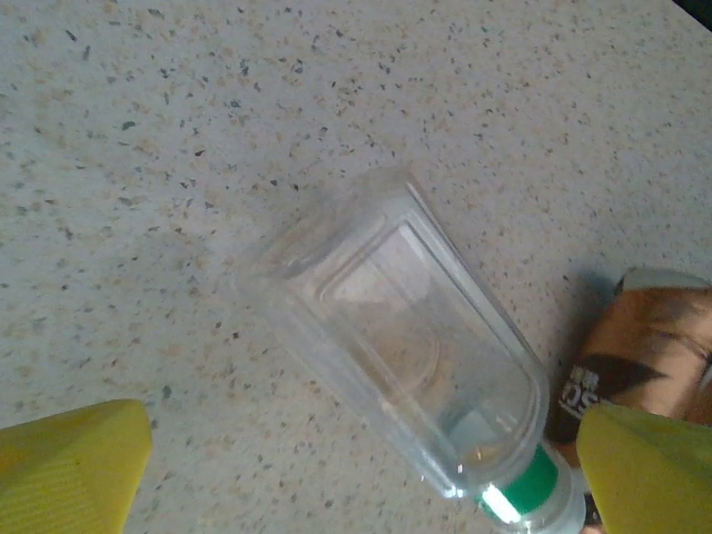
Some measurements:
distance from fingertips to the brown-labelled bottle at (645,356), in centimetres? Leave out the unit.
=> 15.1
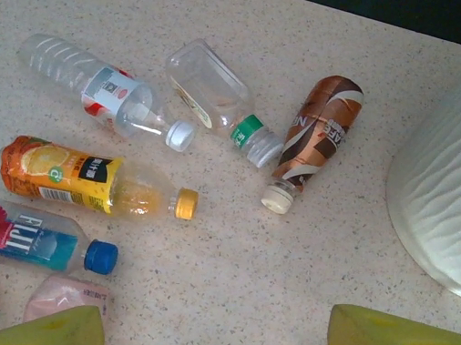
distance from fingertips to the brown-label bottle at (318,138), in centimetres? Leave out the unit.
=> 31.8
